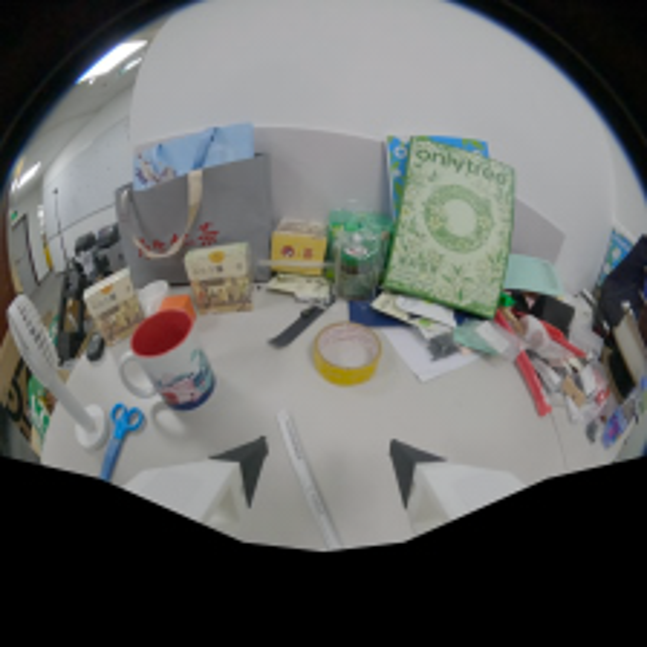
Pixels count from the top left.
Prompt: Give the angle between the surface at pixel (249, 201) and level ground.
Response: approximately 88 degrees

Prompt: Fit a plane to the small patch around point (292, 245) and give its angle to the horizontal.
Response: approximately 87 degrees

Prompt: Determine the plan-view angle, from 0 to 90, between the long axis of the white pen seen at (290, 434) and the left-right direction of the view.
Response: approximately 69 degrees

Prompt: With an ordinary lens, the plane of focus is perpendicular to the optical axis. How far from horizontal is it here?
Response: approximately 51 degrees

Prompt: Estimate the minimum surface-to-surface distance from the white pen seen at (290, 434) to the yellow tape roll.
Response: approximately 6.4 centimetres

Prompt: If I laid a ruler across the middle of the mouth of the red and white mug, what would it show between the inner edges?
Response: approximately 7.5 centimetres

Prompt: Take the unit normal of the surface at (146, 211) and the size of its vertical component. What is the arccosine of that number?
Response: approximately 82 degrees

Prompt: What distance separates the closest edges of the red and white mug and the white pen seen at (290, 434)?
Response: approximately 8.5 centimetres

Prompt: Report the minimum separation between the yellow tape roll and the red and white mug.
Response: approximately 12.3 centimetres

